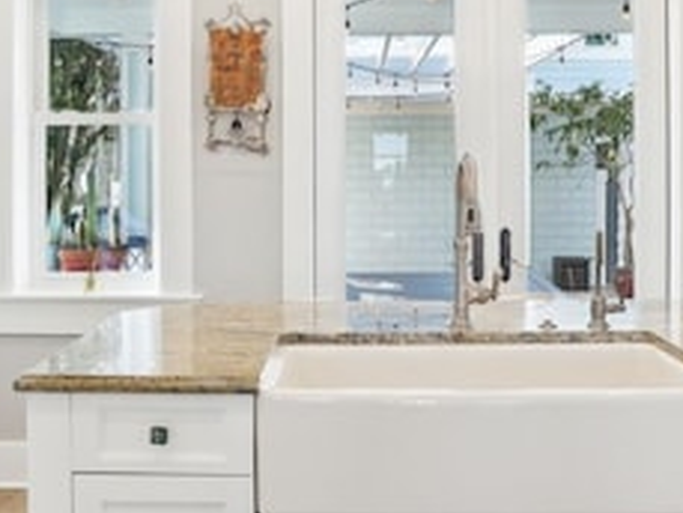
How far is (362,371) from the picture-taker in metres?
2.32

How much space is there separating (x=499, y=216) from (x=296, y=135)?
87 cm

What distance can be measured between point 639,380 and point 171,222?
2.13 m

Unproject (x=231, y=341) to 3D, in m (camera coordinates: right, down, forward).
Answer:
(-0.25, 0.19, 2.19)

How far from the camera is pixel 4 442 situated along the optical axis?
3.95 m

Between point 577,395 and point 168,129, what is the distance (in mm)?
2406

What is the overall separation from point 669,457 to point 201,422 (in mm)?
870

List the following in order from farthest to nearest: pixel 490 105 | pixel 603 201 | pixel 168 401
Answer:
pixel 490 105 > pixel 603 201 > pixel 168 401

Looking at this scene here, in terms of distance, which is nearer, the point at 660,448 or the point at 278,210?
the point at 660,448

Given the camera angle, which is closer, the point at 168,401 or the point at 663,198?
the point at 168,401

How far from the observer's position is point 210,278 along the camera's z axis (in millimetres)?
3907

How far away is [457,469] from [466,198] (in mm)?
754

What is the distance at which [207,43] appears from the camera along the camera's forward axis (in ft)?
12.5

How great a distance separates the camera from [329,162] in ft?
12.8

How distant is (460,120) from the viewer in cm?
386

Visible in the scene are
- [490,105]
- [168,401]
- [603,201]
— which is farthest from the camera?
[490,105]

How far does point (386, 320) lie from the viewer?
8.00 feet

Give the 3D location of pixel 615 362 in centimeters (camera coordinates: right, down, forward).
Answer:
(64, 24, 230)

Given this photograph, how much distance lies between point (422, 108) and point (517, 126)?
39 centimetres

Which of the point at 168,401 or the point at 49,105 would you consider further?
the point at 49,105

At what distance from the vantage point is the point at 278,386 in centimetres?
201

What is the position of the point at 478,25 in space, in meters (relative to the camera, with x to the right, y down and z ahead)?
(0.55, -0.93, 3.82)

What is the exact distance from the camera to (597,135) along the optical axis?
3.93 m
